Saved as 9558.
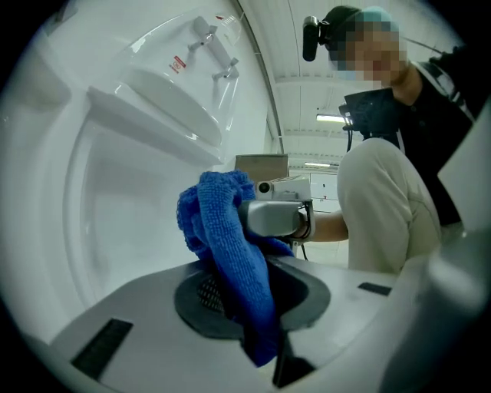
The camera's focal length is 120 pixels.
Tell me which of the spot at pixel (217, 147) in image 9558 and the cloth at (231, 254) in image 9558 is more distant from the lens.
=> The spot at pixel (217, 147) in image 9558.
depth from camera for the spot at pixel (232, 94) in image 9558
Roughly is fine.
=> 30 cm.
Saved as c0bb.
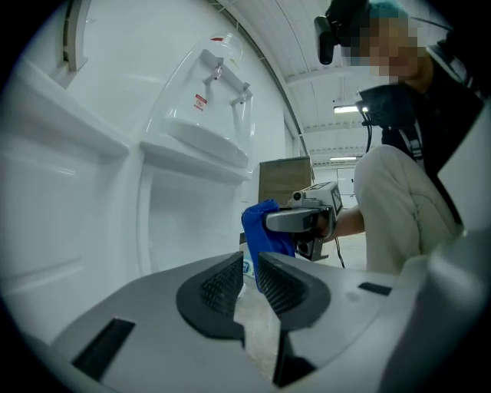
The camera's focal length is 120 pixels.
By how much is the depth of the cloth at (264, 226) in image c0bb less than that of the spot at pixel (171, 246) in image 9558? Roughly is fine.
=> 7 cm.
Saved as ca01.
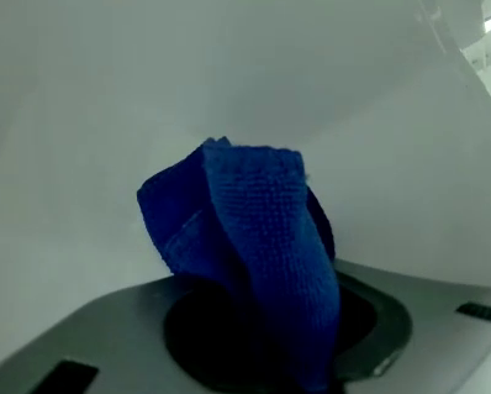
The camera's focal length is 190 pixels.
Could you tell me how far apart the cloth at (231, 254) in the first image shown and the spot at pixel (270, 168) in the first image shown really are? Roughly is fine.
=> 96 cm.
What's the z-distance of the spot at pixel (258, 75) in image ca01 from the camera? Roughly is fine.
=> 11 cm.
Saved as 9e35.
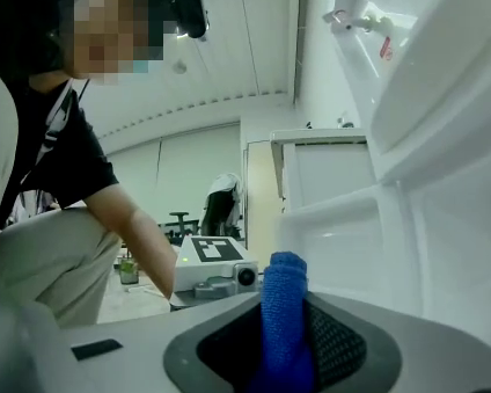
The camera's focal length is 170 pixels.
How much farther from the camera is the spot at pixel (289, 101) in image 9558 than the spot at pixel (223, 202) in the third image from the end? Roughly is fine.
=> 191 cm.
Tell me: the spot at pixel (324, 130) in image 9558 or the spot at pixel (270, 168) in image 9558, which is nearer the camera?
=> The spot at pixel (270, 168) in image 9558.
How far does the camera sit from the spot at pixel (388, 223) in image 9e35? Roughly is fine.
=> 19 cm.
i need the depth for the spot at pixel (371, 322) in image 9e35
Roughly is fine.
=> 5 cm.
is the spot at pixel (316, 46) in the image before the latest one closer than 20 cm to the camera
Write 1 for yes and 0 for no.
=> 1
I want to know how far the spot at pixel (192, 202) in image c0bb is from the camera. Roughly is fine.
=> 26 cm.
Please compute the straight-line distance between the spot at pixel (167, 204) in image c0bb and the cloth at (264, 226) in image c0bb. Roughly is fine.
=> 20 cm.
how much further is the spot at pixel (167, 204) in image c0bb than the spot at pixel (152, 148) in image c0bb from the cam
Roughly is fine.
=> 6 cm.
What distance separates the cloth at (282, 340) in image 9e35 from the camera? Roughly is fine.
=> 7 cm.
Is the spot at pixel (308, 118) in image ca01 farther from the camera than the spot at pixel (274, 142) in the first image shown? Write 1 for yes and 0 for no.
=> 0
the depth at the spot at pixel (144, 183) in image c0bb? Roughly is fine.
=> 16 cm.
